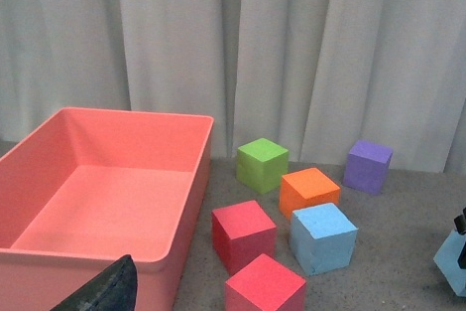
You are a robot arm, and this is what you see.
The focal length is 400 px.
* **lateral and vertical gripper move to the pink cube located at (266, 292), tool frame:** left 6 millimetres, down 206 millimetres
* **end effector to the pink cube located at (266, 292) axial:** 210 millimetres
